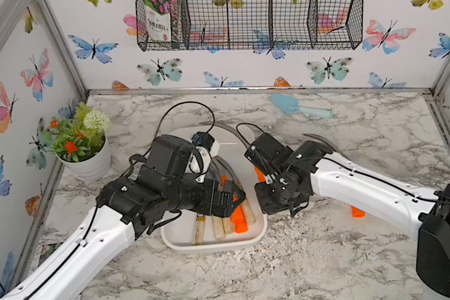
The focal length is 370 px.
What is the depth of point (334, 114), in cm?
117.5
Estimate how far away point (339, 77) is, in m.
1.25
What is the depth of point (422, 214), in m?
0.48
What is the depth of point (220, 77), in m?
1.26
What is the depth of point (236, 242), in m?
0.85
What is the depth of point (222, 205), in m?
0.67
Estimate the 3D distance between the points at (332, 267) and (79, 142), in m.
0.68
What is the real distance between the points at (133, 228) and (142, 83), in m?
0.81
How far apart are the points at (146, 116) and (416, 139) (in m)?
0.83
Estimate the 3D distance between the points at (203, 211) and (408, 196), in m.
0.34
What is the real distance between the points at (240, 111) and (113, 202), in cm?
69.2
